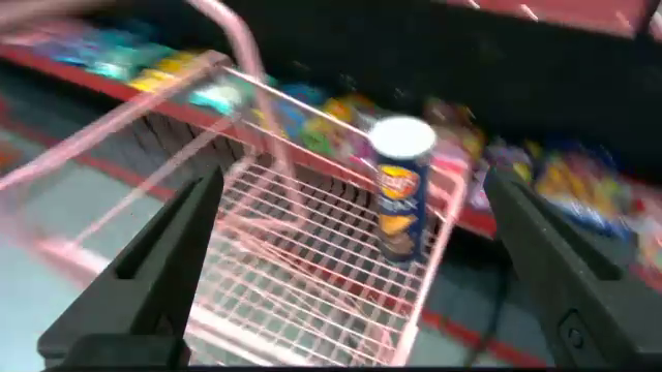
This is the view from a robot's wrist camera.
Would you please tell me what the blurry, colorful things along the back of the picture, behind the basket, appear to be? They appear to be colorful bags of packaged goods on a shelf.
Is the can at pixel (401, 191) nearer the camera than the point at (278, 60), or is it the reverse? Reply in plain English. The can at pixel (401, 191) and the point at (278, 60) differ in depth, and the closer of them is the can at pixel (401, 191).
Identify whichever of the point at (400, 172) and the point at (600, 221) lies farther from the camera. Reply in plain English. When the point at (400, 172) and the point at (600, 221) are compared by camera distance, the farther is the point at (600, 221).
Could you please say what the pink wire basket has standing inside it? A dark blue canister
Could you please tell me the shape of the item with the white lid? A cylinder
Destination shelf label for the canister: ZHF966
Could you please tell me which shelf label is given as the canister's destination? The canister's destination shelf label is ZHF966.
